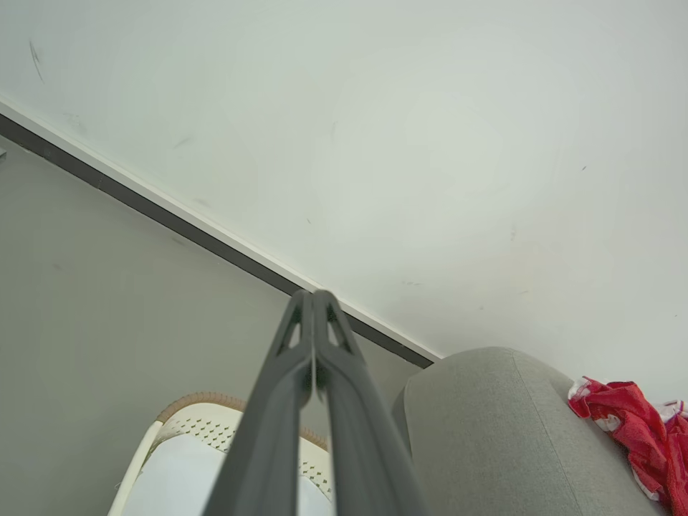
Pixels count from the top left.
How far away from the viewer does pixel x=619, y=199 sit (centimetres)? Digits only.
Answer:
73.5
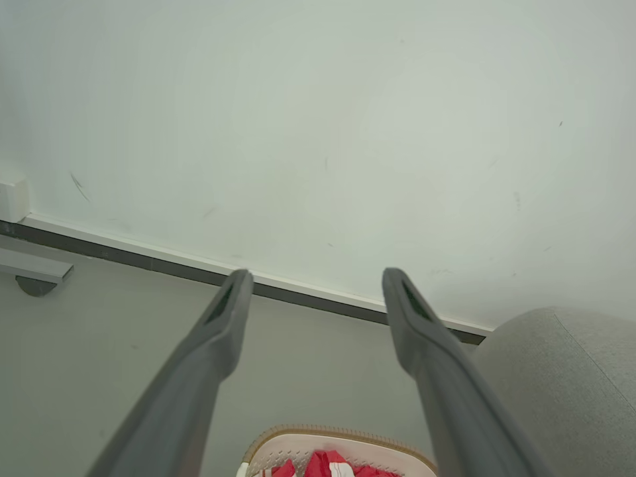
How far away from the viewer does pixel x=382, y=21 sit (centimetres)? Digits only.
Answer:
54.8
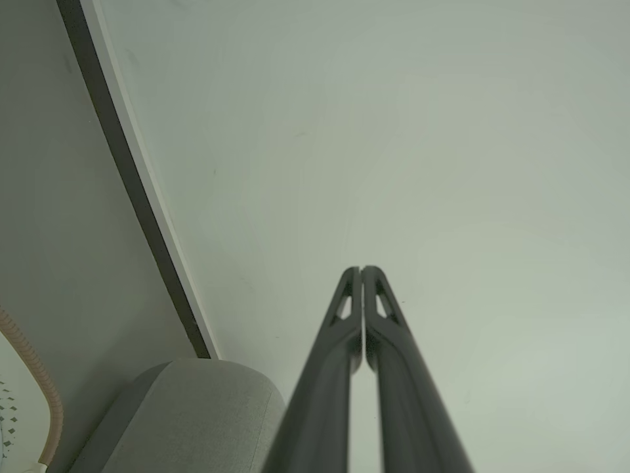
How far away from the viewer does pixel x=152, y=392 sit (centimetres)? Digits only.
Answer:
62.4
